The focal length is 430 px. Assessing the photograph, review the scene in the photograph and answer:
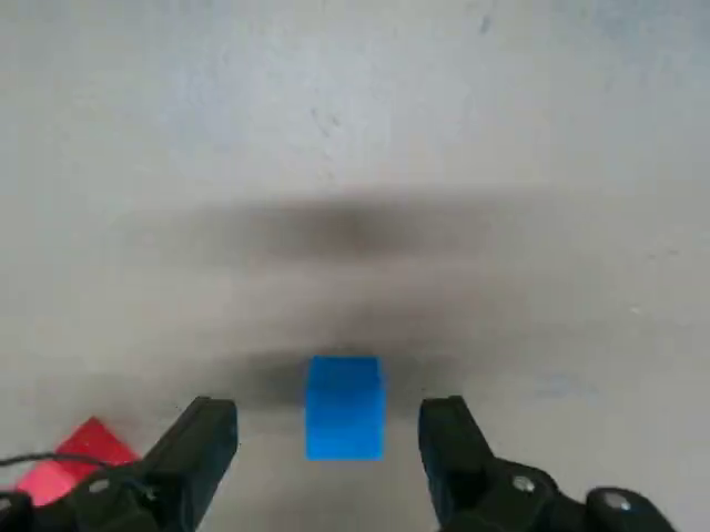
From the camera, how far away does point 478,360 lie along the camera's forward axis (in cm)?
22.3

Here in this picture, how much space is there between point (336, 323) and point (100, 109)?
5.69 inches

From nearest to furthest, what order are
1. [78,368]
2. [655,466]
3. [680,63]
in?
[680,63] < [78,368] < [655,466]

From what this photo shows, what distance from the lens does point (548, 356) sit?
0.734 ft

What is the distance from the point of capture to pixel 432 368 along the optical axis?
22.3cm

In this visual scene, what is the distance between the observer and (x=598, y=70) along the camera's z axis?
19.0cm

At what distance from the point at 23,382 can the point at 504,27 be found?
11.35 inches

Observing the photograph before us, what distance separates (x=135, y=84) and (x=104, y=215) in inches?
2.39

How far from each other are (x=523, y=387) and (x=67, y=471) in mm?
224

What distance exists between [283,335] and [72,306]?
0.341 ft

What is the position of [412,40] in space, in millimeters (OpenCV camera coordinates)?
(23, -100, 185)

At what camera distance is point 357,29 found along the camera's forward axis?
18.3 cm

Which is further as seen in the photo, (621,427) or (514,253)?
(621,427)

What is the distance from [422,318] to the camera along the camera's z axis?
21.6cm

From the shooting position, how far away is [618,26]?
0.186 metres

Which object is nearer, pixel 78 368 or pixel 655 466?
pixel 78 368

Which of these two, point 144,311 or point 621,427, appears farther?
point 621,427

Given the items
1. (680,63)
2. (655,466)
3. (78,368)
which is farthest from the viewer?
(655,466)

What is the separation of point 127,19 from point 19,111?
0.207 feet

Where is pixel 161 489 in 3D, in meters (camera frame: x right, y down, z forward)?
(-0.043, 0.048, 0.093)

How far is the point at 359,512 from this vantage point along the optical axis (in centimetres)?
24.4

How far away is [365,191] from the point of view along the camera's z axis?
7.87 inches

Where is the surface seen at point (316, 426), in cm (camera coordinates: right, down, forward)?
(-1.8, 6.9, 19.0)
